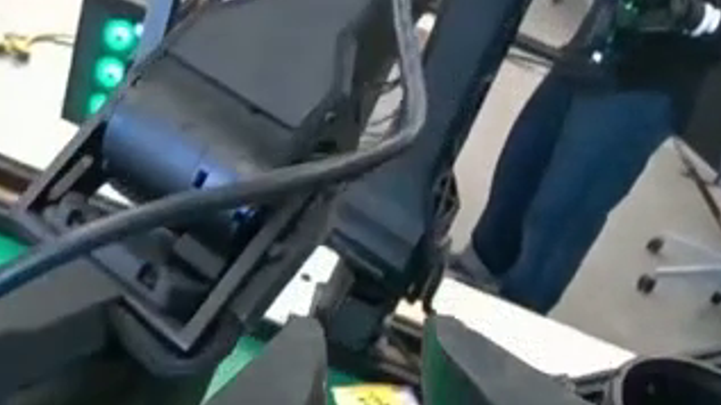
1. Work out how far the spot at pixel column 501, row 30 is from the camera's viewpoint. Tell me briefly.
Somewhere near 16.4 in.
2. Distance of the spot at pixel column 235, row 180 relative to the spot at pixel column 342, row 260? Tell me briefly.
~13.9 in
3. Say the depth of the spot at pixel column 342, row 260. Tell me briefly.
21.7 in or so.
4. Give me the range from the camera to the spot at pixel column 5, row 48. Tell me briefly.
About 100.7 in.
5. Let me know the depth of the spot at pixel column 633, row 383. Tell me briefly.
About 18.7 in.
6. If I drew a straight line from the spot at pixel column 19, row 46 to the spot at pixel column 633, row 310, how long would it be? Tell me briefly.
Approximately 92.9 in.
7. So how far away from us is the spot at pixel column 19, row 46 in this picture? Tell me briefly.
102.8 in.
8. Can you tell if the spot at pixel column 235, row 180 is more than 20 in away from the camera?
No.
